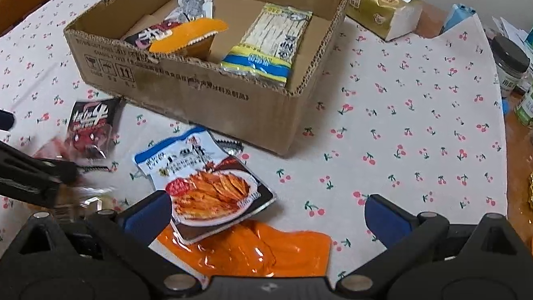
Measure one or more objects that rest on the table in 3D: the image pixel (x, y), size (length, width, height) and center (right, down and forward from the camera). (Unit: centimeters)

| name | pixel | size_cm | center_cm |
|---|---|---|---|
| dark red snack packet | [90, 126] | [6.5, 5.2, 1.7] | [-17.0, -1.7, 26.0] |

